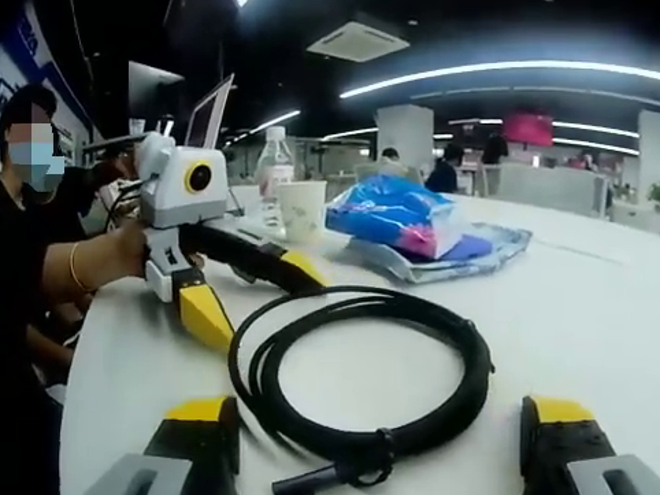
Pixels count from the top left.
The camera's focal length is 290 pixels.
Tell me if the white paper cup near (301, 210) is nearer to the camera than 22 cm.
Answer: No.
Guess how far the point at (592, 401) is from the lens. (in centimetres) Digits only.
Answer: 8.5
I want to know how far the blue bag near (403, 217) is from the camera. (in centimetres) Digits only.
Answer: 28.9
